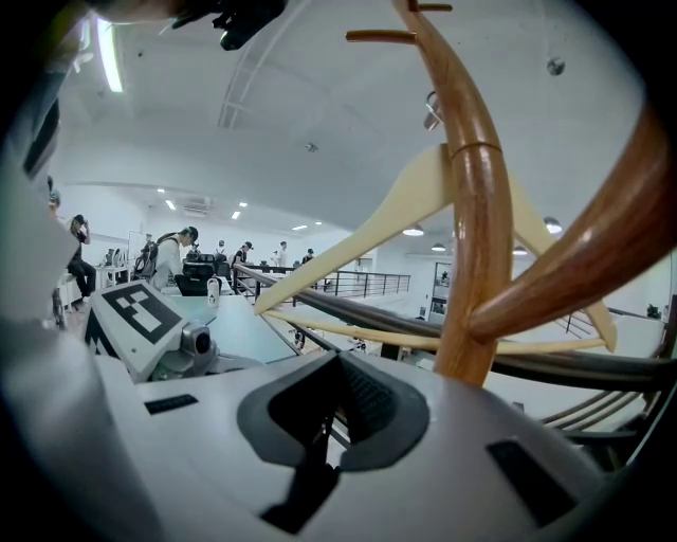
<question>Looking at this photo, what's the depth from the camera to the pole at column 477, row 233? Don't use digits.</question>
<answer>Six centimetres</answer>
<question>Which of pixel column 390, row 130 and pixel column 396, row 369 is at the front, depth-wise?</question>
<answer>Pixel column 396, row 369</answer>
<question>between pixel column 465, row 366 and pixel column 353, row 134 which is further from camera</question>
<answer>Pixel column 353, row 134</answer>
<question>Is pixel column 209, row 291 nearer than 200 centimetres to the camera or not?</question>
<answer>Yes</answer>
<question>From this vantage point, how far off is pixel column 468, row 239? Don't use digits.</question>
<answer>Seven centimetres</answer>
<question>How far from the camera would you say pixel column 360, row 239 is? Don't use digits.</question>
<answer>Twelve centimetres</answer>
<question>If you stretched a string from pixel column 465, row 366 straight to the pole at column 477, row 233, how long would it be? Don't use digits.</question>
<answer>Seven centimetres</answer>
